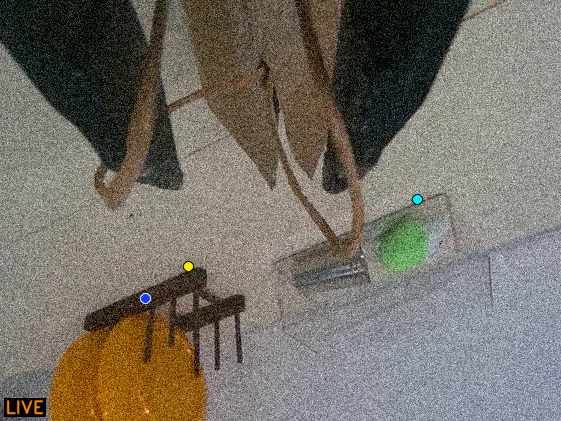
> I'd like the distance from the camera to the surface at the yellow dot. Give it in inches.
It's roughly 18.0 inches from the lens.
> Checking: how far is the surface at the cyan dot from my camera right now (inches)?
I'd estimate 16.6 inches.
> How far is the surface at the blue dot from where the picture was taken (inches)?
I'd estimate 18.7 inches.
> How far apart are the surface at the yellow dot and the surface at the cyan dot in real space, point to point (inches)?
Straight line: 11.9 inches.
